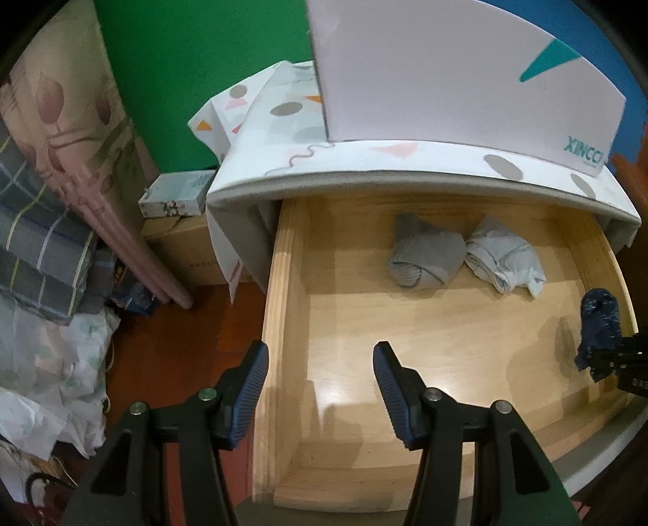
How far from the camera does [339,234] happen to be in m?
0.26

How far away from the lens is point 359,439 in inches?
6.44

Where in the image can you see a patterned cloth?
(365, 162)

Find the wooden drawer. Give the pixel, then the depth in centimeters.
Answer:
(284, 304), 16.0 centimeters

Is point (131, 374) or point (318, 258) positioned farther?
point (131, 374)

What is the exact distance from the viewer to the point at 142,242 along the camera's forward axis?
14.78 inches

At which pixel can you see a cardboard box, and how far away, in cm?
(182, 247), 47.1 cm

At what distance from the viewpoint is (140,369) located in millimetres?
529

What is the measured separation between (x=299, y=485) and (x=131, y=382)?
26.82 inches

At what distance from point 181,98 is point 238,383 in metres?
0.55

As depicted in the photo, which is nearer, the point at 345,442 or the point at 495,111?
the point at 495,111

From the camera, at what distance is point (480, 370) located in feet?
0.57

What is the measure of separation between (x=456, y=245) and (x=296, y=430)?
7.86 inches

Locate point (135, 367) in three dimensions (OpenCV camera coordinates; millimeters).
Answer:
(-525, 252, 533)

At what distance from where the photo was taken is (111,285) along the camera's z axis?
1.457ft

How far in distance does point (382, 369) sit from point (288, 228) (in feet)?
0.44

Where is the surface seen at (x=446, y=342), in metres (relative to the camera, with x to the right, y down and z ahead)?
(0.110, 0.055, 0.192)

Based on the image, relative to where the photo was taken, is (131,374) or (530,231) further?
(131,374)

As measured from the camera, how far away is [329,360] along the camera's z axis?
7.86 inches

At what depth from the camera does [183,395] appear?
48.8 centimetres

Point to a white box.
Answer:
(446, 73)
